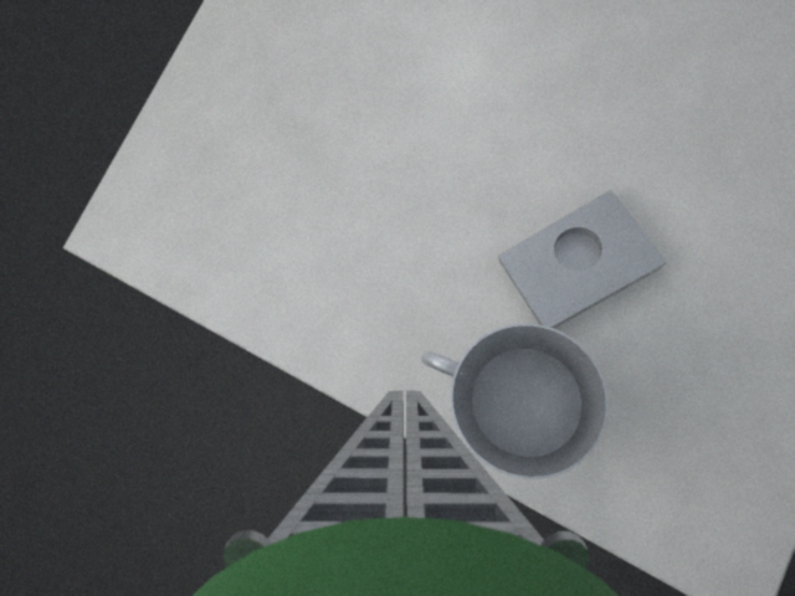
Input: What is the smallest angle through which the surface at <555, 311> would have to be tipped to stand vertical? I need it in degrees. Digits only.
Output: 90
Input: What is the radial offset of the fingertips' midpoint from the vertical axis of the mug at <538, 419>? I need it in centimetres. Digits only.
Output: 3
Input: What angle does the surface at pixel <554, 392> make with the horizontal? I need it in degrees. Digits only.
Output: 0
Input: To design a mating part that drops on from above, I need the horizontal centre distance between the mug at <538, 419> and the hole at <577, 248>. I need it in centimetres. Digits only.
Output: 12
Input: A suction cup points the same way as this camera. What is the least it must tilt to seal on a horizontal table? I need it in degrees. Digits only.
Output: 19
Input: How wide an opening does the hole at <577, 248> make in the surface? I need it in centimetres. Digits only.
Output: 3
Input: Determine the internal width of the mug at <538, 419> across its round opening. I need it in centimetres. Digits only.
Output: 8
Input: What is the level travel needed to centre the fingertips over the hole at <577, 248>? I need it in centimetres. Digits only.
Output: 14
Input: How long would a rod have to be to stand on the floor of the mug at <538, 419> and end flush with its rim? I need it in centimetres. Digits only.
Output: 10
